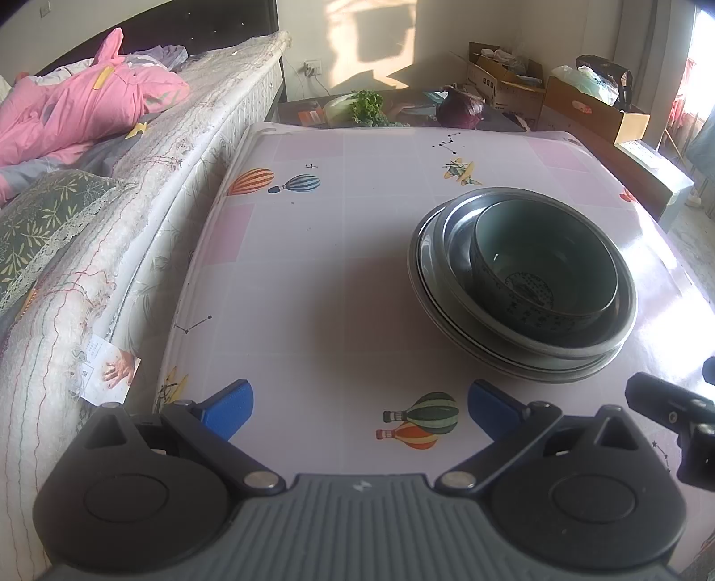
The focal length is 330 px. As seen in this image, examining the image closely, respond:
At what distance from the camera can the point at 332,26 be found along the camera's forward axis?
127.1 cm

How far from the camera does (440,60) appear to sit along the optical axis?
143.6cm

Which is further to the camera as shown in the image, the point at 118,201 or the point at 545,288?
the point at 118,201

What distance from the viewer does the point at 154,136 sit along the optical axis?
17.32 inches

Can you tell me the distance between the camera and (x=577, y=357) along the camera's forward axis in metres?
0.165

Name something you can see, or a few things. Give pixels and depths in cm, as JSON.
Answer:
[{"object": "desk", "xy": [312, 267], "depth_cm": 29.0}, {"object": "stacked dishes", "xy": [527, 286], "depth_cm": 23.9}]

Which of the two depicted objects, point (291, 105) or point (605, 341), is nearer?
point (605, 341)

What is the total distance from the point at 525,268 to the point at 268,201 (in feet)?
0.912

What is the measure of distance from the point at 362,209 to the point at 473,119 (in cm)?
39.6

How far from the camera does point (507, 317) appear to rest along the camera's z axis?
191 millimetres

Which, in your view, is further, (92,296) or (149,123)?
(149,123)

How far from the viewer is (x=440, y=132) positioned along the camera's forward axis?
45.8cm

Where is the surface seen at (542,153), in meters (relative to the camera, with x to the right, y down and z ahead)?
(0.301, -0.253, 0.451)

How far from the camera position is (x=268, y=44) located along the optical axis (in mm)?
1041

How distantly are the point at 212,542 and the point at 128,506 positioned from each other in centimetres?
2.0

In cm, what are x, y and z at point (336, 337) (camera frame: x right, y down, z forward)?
(-1.7, 2.2, 24.6)

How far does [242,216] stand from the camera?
345mm

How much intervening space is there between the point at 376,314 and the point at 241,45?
1.588 metres
